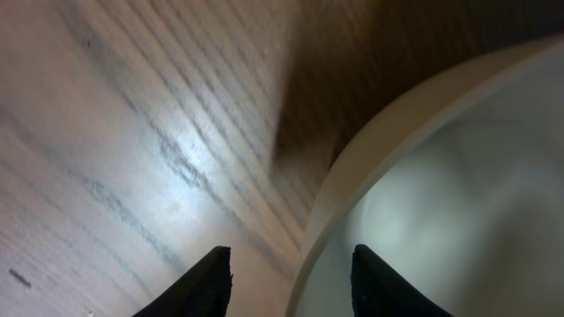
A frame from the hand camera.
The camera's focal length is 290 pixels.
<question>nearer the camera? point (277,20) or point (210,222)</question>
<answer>point (277,20)</answer>
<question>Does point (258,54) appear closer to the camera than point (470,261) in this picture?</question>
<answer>yes</answer>
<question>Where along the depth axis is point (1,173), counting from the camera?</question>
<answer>12.5 centimetres</answer>
